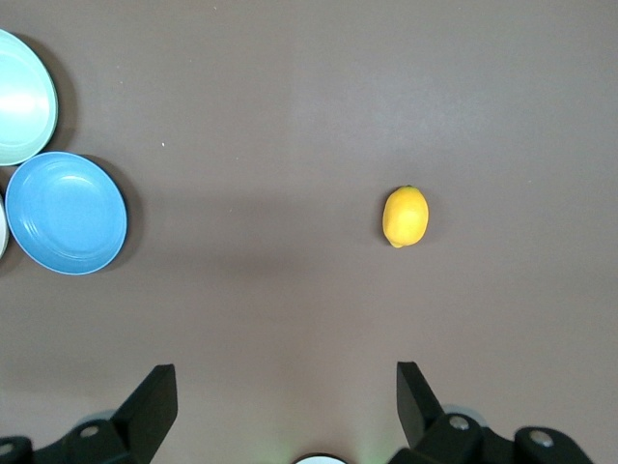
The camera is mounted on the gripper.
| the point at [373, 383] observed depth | 64.5 cm |
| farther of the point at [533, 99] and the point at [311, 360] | The point at [311, 360] |
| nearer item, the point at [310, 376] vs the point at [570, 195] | The point at [570, 195] |
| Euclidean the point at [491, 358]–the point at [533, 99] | 41.1 cm |
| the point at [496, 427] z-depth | 64.9 cm |
